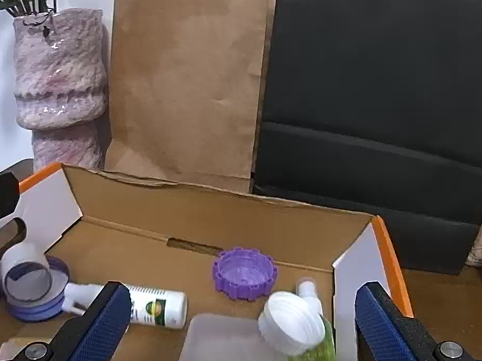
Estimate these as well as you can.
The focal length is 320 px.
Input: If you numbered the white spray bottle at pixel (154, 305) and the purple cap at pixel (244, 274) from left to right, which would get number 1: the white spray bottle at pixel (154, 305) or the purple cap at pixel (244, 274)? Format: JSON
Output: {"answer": "the white spray bottle"}
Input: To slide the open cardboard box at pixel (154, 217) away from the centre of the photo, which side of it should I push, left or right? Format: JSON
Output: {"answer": "right"}
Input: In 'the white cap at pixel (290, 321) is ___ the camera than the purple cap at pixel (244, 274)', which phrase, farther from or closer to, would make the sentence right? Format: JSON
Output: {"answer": "closer to"}
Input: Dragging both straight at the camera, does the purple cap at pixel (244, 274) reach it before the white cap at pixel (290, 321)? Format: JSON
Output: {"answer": "no"}
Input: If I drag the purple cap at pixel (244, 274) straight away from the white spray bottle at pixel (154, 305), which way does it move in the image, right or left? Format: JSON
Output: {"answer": "right"}
